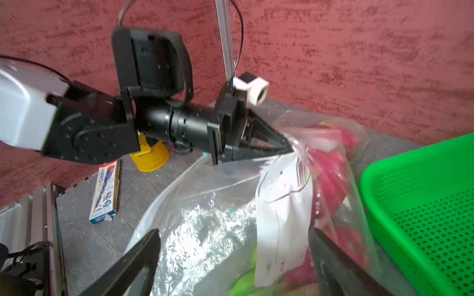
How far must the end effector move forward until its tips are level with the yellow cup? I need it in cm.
31.3 cm.
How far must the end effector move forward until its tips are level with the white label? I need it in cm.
5.4 cm.
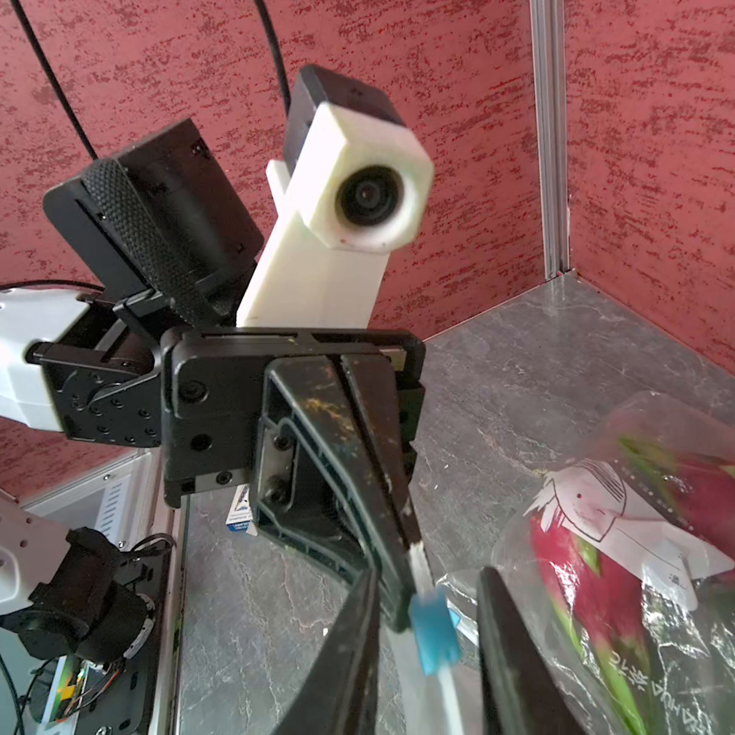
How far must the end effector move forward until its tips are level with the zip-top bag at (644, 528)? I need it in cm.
17.6 cm.
